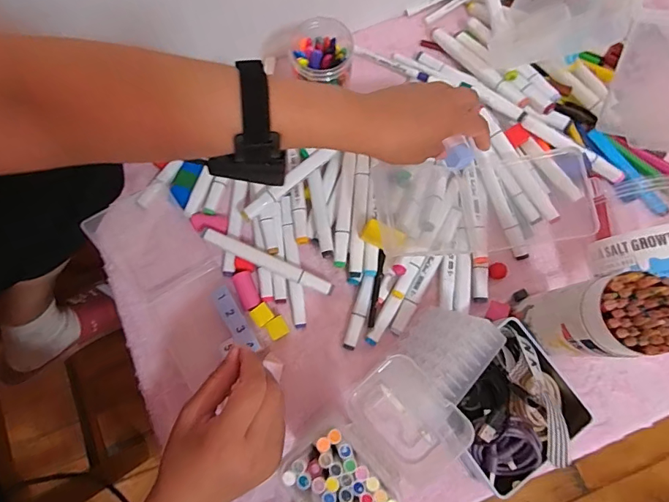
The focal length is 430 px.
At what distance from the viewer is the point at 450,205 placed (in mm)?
478

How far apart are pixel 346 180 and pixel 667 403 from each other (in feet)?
1.354

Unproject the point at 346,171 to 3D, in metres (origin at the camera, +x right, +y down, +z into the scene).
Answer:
(0.012, -0.089, 0.483)

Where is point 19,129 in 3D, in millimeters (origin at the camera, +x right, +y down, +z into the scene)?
(-191, -74, 248)

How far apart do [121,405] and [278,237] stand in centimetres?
69.0

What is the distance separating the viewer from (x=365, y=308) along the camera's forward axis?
46.4 centimetres

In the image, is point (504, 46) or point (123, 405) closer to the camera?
point (504, 46)

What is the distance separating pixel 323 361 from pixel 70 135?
31.4cm

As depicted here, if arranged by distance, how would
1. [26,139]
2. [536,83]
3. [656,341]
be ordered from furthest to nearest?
1. [536,83]
2. [656,341]
3. [26,139]

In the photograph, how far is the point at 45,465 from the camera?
2.793 ft

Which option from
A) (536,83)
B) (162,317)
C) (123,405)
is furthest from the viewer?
(123,405)

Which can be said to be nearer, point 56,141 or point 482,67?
point 56,141

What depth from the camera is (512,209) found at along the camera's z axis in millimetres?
490

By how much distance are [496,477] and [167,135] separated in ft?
1.331

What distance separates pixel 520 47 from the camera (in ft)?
1.572

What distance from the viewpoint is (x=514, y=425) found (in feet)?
1.273

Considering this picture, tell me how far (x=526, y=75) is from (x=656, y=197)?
0.644 feet

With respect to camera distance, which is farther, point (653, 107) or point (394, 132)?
point (653, 107)

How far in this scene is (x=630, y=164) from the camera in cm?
50.0

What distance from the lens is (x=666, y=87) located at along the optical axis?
0.551 m

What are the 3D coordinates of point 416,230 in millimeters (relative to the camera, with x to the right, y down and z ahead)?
(87, -22, 467)

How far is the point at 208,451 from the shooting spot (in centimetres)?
28.0

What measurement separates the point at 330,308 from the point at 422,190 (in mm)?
163
